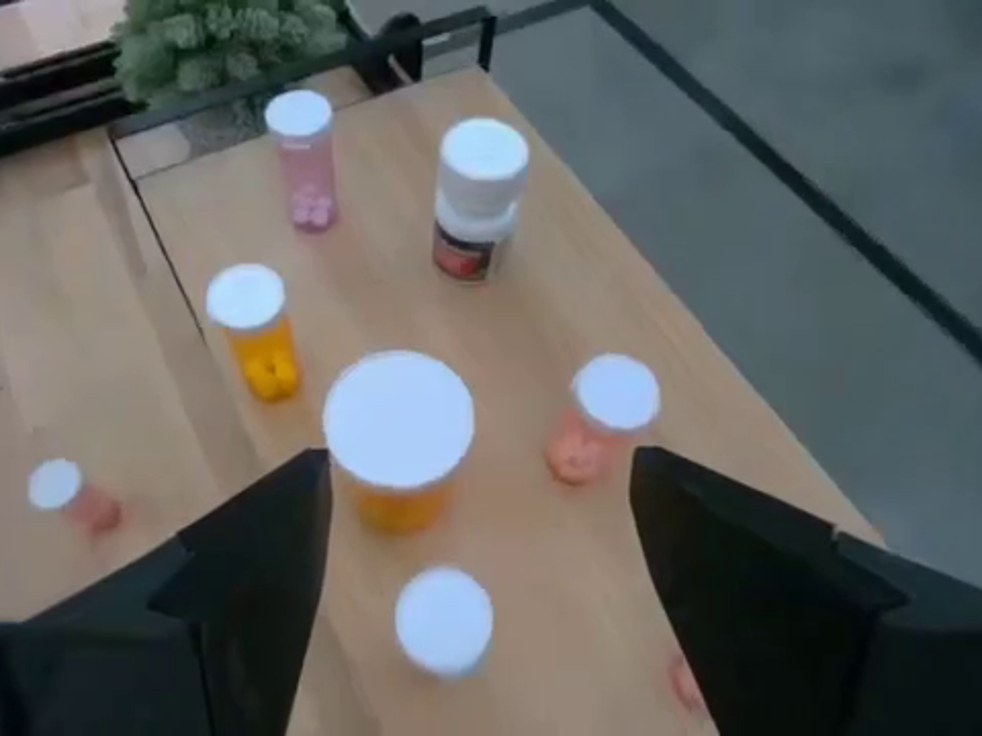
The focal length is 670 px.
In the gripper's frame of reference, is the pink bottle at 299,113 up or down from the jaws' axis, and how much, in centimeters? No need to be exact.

6 cm up.

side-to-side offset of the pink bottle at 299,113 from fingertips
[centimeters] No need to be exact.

6 cm to the left.

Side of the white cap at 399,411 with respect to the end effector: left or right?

Left.

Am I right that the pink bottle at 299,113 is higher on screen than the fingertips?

Yes.

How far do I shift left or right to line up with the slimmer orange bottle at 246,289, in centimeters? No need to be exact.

7 cm to the left.

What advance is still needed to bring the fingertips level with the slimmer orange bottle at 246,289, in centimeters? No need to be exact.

Around 12 cm.

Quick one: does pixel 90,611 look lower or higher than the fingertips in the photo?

Lower.

